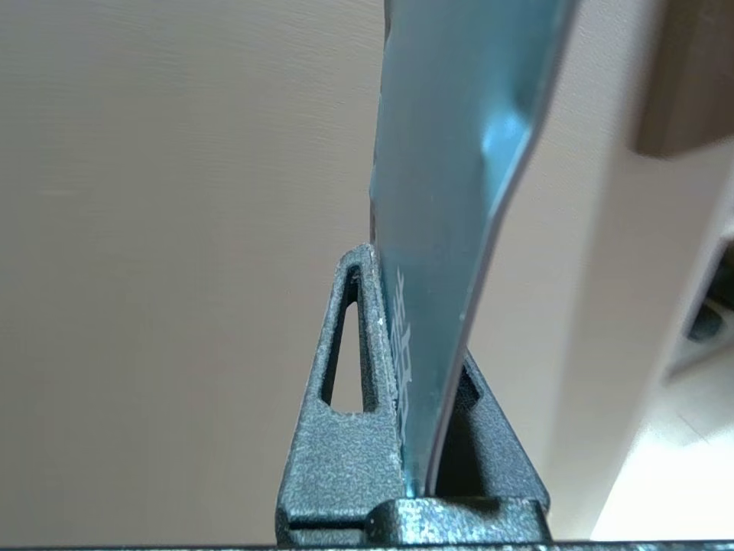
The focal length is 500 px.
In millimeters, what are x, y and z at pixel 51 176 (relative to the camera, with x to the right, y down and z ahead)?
(-120, -38, 181)

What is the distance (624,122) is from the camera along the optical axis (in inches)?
10.18

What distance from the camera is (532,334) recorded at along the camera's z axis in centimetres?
35.9

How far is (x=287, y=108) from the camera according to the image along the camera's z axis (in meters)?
0.197

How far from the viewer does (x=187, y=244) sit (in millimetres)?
219

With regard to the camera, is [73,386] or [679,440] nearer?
[73,386]

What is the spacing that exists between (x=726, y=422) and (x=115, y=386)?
1.165 m

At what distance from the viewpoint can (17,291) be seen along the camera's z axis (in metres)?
0.205

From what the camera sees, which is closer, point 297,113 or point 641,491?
point 297,113

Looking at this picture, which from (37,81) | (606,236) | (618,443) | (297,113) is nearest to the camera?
(37,81)

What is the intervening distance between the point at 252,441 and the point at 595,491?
1.654 ft

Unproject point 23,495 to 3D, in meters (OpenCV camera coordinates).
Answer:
(-0.208, 0.133, 0.284)

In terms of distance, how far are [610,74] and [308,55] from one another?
14.4 cm

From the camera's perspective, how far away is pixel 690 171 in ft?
0.977

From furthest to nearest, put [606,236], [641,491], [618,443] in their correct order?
[641,491], [618,443], [606,236]

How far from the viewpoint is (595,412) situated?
0.481 m

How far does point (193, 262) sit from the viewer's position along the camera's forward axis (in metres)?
0.226

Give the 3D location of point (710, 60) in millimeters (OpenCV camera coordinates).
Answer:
(150, -94, 229)

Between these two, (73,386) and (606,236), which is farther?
(606,236)

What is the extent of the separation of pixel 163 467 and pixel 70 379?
0.329 feet

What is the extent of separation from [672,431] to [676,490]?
0.400 ft

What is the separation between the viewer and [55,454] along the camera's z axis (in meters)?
0.272

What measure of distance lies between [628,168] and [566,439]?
0.314 metres
